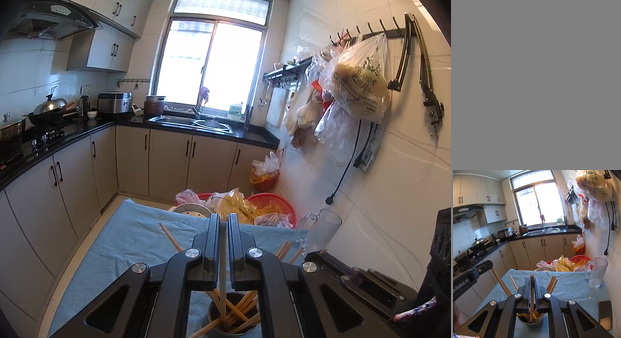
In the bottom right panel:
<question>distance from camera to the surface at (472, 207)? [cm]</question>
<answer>76.5 cm, roughly.</answer>
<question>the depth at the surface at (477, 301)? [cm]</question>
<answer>Estimated at 73.5 cm.</answer>
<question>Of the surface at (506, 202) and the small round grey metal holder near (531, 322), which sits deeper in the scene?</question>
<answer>The surface at (506, 202) lies farther out.</answer>
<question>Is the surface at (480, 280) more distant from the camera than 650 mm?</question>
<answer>Yes</answer>
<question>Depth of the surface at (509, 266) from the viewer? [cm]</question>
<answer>Looks like 158.0 cm.</answer>
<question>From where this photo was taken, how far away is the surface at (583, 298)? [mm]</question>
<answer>About 293 mm from the camera.</answer>
